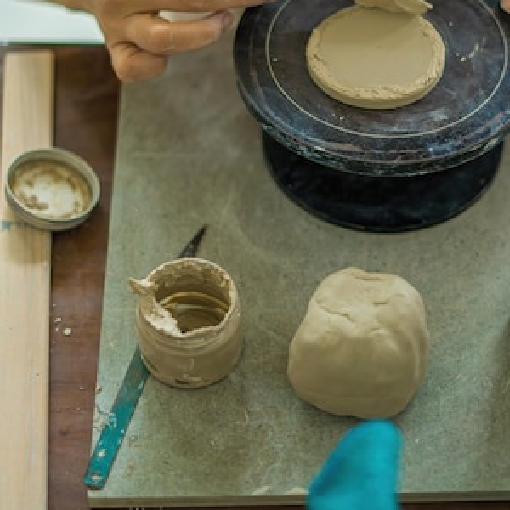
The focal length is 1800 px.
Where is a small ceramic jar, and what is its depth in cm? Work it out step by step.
Location: (189, 322)
Edges: (181, 259), (196, 386)
Size in pixels = sqrt((196 - 181)**2 + (386 - 259)**2) = 128 px
Physical size ~ 8.1 cm
Depth = focal length * physical size / size in pixels = 1800 * 8.1 / 128 = 113.9 cm
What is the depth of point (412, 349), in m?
1.12
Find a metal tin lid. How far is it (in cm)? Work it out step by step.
Location: (51, 189)
Edges: (5, 177), (97, 199)
Size in pixels = sqrt((97 - 5)**2 + (199 - 177)**2) = 95 px
Physical size ~ 6.5 cm
Depth = focal length * physical size / size in pixels = 1800 * 6.5 / 95 = 123.2 cm
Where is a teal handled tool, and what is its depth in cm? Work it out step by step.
Location: (124, 403)
Edges: (90, 488), (203, 226)
Size in pixels = sqrt((203 - 90)**2 + (488 - 226)**2) = 285 px
Physical size ~ 17.9 cm
Depth = focal length * physical size / size in pixels = 1800 * 17.9 / 285 = 113.1 cm
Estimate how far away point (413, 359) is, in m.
1.12
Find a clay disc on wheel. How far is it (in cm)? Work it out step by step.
Location: (374, 58)
Edges: (305, 55), (444, 60)
Size in pixels = sqrt((444 - 305)**2 + (60 - 55)**2) = 139 px
Physical size ~ 9.5 cm
Depth = focal length * physical size / size in pixels = 1800 * 9.5 / 139 = 123.0 cm
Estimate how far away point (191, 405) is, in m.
1.15
